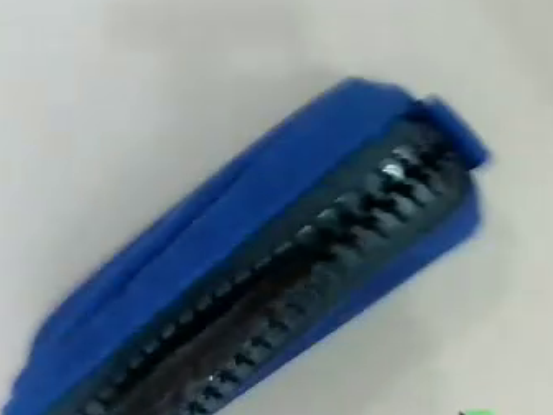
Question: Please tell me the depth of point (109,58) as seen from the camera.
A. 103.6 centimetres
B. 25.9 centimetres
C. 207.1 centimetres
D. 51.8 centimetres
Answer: B

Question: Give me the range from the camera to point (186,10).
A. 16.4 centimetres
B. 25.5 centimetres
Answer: B

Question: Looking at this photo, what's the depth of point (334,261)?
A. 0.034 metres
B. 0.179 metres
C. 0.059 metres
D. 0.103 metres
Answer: B

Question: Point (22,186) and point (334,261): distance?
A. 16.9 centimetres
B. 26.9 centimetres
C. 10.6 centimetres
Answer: A

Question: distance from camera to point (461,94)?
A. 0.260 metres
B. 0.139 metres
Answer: A

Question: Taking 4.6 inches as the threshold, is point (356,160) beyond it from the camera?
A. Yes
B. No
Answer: A

